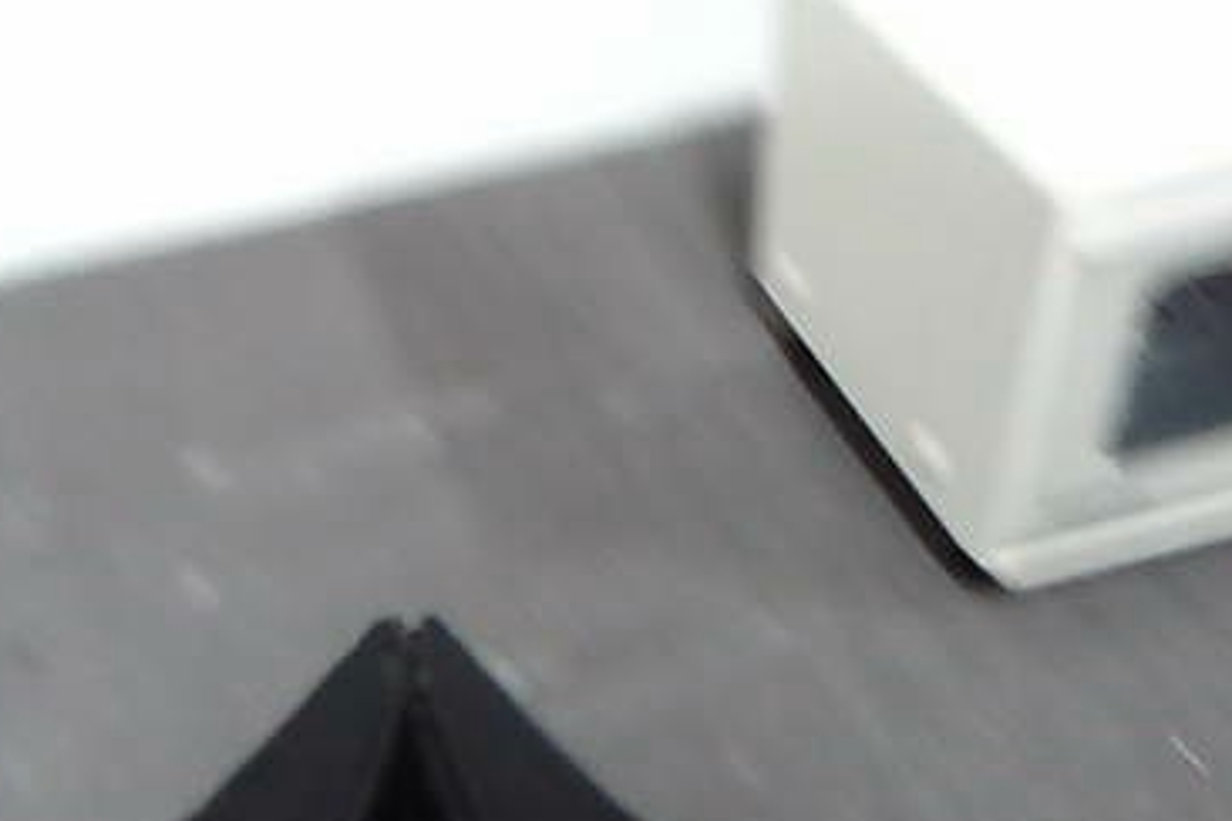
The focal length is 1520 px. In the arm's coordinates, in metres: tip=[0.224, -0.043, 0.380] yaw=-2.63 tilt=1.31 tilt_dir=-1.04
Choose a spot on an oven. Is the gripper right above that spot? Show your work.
Oven: pixel (1055, 260)
Where the gripper would land: below the picture
Gap right in the picture: about 0.195 m
Gap up in the picture: about 0.335 m
Picture right, in the arm's axes = (cos(yaw), sin(yaw)) = (cos(-2.63), sin(-2.63)) = (-0.872, -0.490)
Picture up, in the arm's axes = (-sin(yaw), cos(yaw)) = (0.490, -0.872)
Move = gap right * picture right + gap up * picture up = 0.195 * (-0.872, -0.490) + 0.335 * (0.490, -0.872) = (-0.006, -0.388) m
New position = tip + move = (0.224, -0.043) + (-0.006, -0.388) = (0.218, -0.431) m
Length of the move = sqrt((-0.006)^2 + (-0.388)^2) = 0.388 m
Lined up (within 0.02 m)? 0.388 >= 0.02, so no
